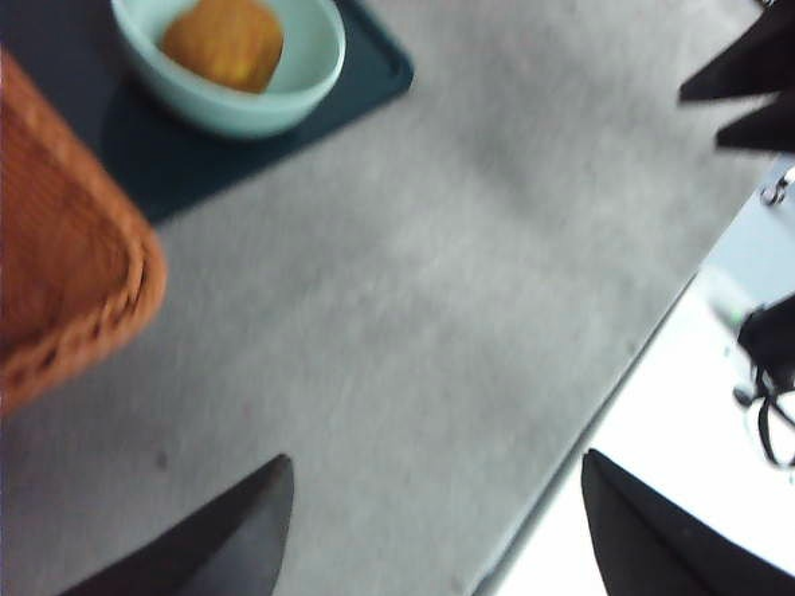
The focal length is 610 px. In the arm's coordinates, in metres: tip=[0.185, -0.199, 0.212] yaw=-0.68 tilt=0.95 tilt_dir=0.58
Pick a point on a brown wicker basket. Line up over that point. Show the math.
Brown wicker basket: pixel (85, 271)
Spot straight below the gripper: (271, 588)
Offset right in the picture ~ -0.104 m
Offset up in the picture ~ 0.117 m
Picture right, in the arm's axes = (cos(yaw), sin(yaw)) = (cos(-0.68), sin(-0.68)) = (0.778, -0.629)
Picture up, in the arm's axes = (-sin(yaw), cos(yaw)) = (0.629, 0.778)
Move = offset right * picture right + offset up * picture up = -0.104 * (0.778, -0.629) + 0.117 * (0.629, 0.778) = (-0.007, 0.156) m
Goal = tip + move = (0.185, -0.199) + (-0.007, 0.156) = (0.178, -0.043) m
Length of the move = sqrt((-0.007)**2 + 0.156**2) = 0.156 m
Lined up before moving (within 0.02 m)? 0.156 >= 0.02, so no
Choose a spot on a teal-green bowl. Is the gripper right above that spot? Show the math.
Teal-green bowl: pixel (228, 113)
Spot straight below the gripper: (271, 588)
Offset right in the picture ~ -0.063 m
Offset up in the picture ~ 0.224 m
Picture right, in the arm's axes = (cos(yaw), sin(yaw)) = (cos(-0.68), sin(-0.68)) = (0.778, -0.629)
Picture up, in the arm's axes = (-sin(yaw), cos(yaw)) = (0.629, 0.778)
Move = offset right * picture right + offset up * picture up = -0.063 * (0.778, -0.629) + 0.224 * (0.629, 0.778) = (0.092, 0.214) m
Goal = tip + move = (0.185, -0.199) + (0.092, 0.214) = (0.277, 0.015) m
Length of the move = sqrt(0.092**2 + 0.214**2) = 0.233 m
Lined up (within 0.02 m)? 0.233 >= 0.02, so no
